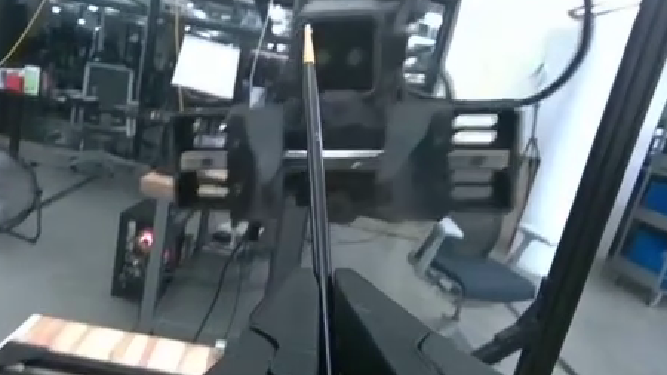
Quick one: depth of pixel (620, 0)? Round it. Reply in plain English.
The camera sees pixel (620, 0) at a depth of 3.8m.

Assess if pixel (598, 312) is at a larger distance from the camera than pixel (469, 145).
Yes.

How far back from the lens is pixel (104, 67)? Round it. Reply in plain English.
The depth of pixel (104, 67) is 4.3m.

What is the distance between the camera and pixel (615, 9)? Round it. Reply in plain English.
Pixel (615, 9) appears at a camera distance of 3.9m.

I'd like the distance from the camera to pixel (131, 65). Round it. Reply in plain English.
The range from the camera to pixel (131, 65) is 4.5m.

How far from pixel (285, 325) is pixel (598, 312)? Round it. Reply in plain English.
As the crow flies, pixel (598, 312) to pixel (285, 325) is 4.5m.

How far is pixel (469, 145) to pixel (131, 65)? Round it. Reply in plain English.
Going straight from pixel (469, 145) to pixel (131, 65) covers 4.9m.

